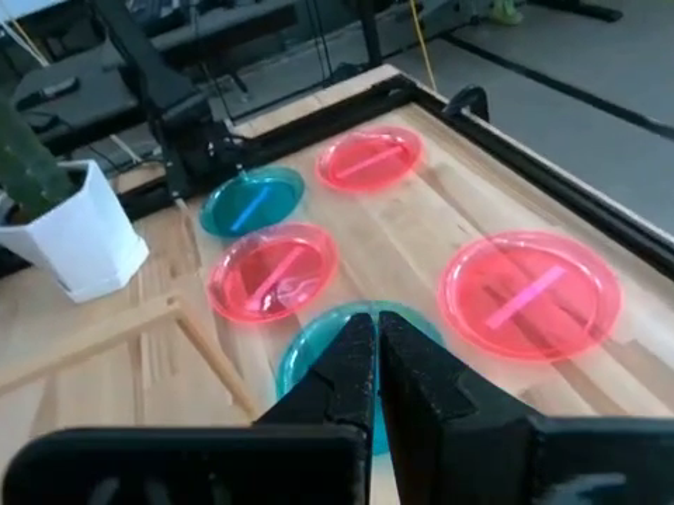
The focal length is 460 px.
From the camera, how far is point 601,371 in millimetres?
365

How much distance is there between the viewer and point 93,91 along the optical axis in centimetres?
104.4

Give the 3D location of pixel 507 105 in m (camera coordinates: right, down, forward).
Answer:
(0.929, -0.799, 2.489)

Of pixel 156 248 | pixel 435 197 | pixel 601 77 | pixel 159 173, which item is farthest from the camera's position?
pixel 601 77

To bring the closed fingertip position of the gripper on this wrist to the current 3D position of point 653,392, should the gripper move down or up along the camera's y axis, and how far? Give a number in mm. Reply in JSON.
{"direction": "down", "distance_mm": 87}

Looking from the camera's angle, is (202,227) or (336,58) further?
(336,58)

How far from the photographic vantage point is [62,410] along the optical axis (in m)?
0.469

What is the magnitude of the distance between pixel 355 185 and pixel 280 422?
1.933ft

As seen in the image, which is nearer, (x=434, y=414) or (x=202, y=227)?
(x=434, y=414)

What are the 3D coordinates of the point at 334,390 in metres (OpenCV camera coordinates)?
(0.000, 0.020, 0.067)

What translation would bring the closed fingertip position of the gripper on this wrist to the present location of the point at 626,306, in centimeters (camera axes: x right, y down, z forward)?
(24.7, 2.9, 29.3)

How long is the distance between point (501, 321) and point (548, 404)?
0.282 feet

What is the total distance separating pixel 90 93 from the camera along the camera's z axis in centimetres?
103.9

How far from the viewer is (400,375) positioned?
7.7 centimetres

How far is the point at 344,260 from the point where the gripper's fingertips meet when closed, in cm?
42.4

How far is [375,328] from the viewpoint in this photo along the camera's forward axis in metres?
0.094

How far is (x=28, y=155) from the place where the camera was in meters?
0.498

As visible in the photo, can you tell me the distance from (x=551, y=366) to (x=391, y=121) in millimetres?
491

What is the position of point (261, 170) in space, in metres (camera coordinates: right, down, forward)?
(-0.119, -0.130, 0.724)

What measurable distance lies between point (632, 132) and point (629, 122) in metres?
0.088

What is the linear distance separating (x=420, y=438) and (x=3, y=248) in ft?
2.684

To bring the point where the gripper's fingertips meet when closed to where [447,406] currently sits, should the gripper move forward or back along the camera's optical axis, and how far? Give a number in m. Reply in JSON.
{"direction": "back", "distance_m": 0.047}

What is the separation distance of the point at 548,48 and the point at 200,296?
3.079 meters

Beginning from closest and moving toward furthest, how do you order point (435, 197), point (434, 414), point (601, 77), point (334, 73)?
point (434, 414), point (435, 197), point (601, 77), point (334, 73)

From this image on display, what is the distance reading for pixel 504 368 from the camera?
1.271 feet

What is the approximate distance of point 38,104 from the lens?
1069 mm
